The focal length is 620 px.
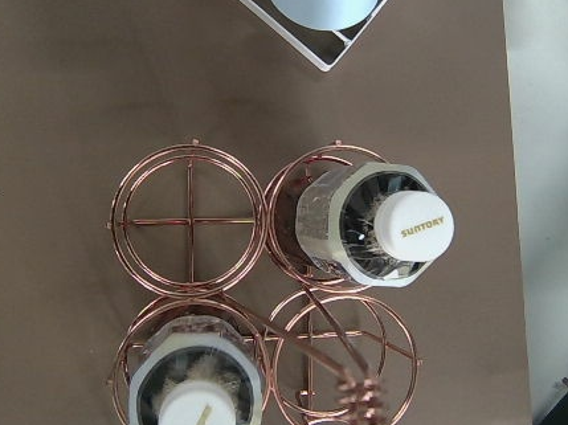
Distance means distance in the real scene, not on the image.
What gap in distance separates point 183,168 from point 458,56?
23.8cm

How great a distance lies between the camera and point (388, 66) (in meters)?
0.482

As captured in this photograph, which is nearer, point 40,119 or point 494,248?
point 40,119

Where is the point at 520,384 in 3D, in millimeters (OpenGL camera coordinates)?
(189, -137, -491)

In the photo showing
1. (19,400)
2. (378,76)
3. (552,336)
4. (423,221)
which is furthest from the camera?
(552,336)

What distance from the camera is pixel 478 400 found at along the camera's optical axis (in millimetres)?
486

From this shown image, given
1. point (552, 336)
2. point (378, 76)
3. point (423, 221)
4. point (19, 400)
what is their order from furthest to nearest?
point (552, 336) → point (378, 76) → point (19, 400) → point (423, 221)

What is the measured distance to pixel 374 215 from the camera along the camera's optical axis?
0.965 feet

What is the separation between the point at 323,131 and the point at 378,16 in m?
0.103

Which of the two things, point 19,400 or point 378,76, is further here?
point 378,76

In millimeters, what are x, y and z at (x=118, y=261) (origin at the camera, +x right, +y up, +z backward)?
(-119, -35, -450)

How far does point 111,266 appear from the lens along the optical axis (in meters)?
0.449

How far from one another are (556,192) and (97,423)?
0.465 metres

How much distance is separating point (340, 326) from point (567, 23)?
1.293 feet

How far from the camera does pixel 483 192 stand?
491 millimetres

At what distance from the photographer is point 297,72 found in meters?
0.472

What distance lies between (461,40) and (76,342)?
375mm

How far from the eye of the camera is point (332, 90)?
475mm

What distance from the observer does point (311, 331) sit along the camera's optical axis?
1.539ft

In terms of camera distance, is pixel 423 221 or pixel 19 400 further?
pixel 19 400

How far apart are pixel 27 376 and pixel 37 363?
11 millimetres

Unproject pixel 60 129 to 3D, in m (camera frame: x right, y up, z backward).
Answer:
(-0.161, 0.060, -0.445)

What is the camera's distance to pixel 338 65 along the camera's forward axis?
1.564 ft
